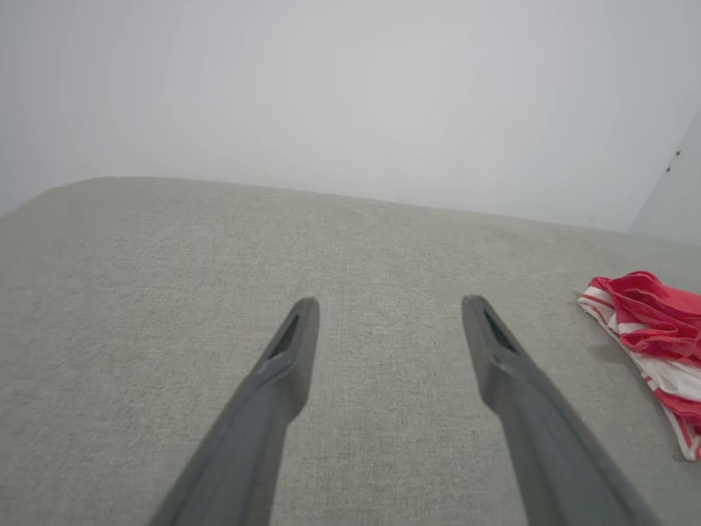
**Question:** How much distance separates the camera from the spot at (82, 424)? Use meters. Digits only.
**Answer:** 0.209

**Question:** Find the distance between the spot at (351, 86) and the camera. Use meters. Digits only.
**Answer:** 0.583

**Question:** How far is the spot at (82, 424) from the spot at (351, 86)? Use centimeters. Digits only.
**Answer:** 55.0

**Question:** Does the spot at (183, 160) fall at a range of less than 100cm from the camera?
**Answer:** yes

